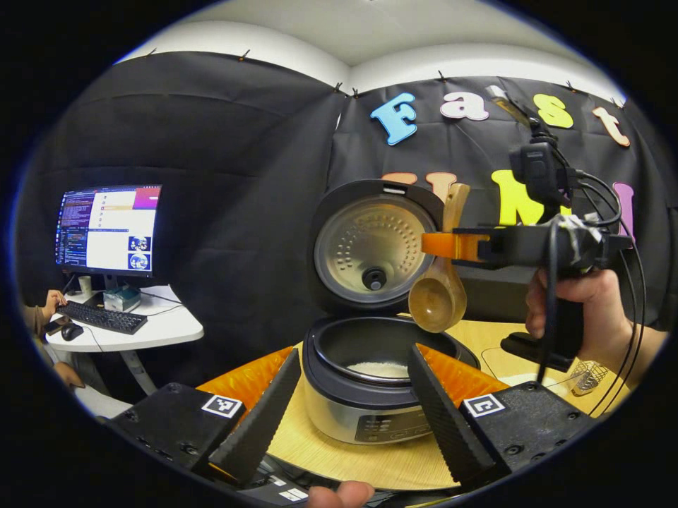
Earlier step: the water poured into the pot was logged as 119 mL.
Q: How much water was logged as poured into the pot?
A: The log gave 119 mL of water.
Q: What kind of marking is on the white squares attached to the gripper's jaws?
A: A black-and-white square code pattern
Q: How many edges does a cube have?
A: Twelve edges
Q: Is the spot at pixel (x=373, y=317) nearer the camera than the rice cooker at (x=368, y=381) is? Write 1 for yes and 0 for no.
A: 0
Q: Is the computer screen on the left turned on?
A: Yes, it's on.
Q: closer to camera: the spot at pixel (x=268, y=293) or the spot at pixel (x=443, y=157)?
A: The spot at pixel (x=443, y=157).
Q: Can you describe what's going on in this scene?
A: A hand-held gripper with orange and black jaws faces an open appliance on a wooden table, while a person's hand on the right holds another device gripping a wooden spoon. Black cloth hangs behind, with colourful letters on it. On the left, someone sits at a white desk with a computer.
